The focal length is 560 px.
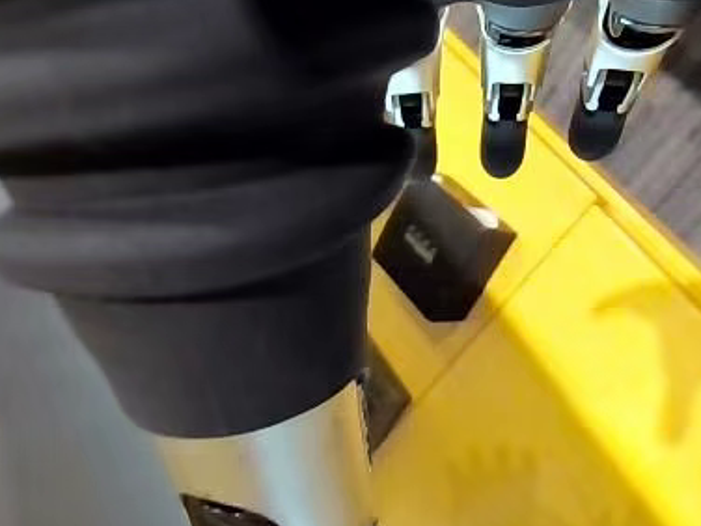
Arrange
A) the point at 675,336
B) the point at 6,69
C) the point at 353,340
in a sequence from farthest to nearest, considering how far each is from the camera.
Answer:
the point at 675,336 → the point at 353,340 → the point at 6,69

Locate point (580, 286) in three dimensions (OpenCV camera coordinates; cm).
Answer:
(19.2, 1.9, 45.4)

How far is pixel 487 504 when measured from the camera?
1.648ft

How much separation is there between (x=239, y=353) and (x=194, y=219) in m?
0.01

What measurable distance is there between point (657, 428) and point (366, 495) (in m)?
0.41

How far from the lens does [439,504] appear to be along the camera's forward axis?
0.54m

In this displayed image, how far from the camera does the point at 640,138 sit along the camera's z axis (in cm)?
64.3

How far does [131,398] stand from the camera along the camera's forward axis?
0.203ft

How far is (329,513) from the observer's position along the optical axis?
69 millimetres

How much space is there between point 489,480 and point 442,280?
0.19 metres

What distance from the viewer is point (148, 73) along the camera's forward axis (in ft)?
0.14

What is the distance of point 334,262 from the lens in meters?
0.06

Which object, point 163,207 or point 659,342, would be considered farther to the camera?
point 659,342

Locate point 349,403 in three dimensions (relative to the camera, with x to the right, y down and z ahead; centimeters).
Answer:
(0.0, 1.7, 6.8)

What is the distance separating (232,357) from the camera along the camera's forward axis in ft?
0.18

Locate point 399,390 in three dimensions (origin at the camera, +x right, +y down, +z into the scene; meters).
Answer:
(0.053, 0.135, 0.593)

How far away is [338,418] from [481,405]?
0.48 m

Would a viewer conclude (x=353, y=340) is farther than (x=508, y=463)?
No

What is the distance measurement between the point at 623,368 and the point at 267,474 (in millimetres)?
427

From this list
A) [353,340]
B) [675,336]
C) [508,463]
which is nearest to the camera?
[353,340]

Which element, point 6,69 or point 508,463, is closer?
point 6,69

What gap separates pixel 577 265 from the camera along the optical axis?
45.9cm
